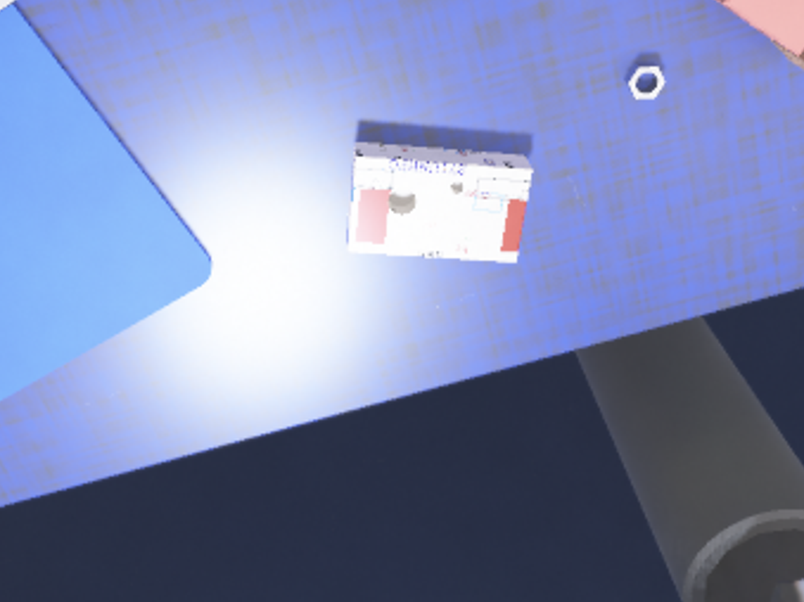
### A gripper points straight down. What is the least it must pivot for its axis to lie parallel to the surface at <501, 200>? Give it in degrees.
90

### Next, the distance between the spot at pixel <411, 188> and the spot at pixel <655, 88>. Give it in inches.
4

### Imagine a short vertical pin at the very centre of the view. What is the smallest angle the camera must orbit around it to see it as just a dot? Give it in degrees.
29

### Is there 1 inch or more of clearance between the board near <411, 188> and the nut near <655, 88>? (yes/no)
Yes

